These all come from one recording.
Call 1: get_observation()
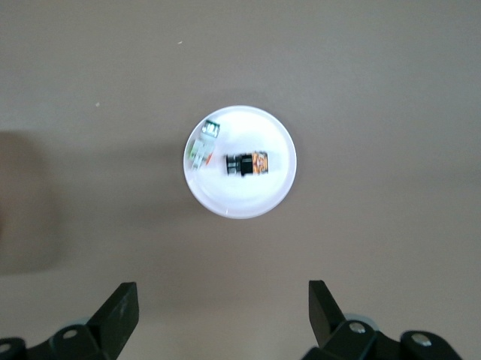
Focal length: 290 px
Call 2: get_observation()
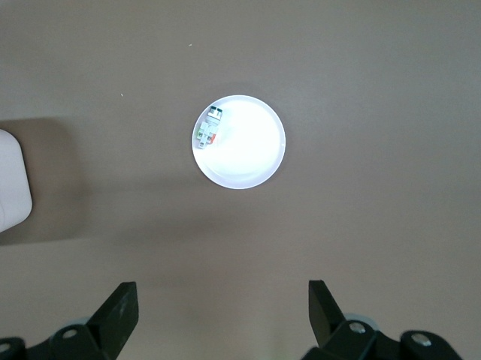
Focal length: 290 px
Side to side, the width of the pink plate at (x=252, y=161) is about 18.5 centimeters.
